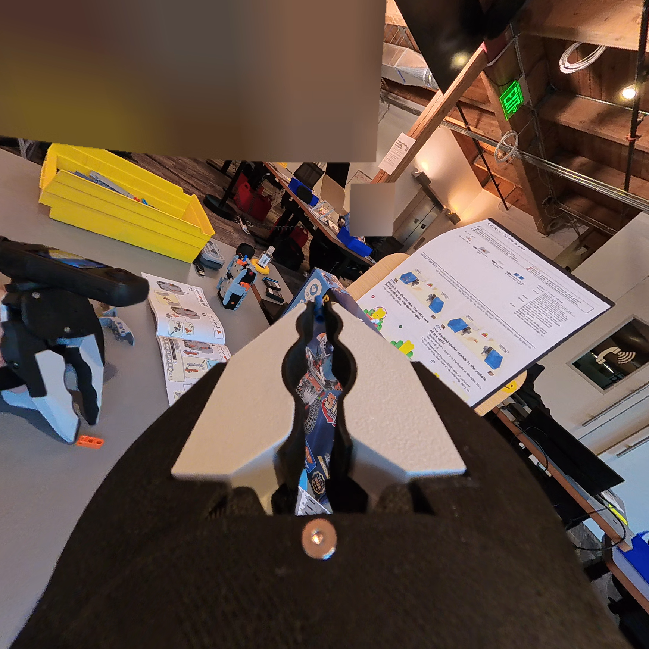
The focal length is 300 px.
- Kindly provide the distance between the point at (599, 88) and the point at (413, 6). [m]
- 2.36 meters
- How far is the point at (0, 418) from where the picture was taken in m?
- 0.29 meters
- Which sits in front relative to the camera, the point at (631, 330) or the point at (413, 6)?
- The point at (413, 6)
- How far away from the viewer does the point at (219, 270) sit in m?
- 0.81 meters
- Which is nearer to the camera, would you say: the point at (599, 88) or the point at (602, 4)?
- The point at (602, 4)
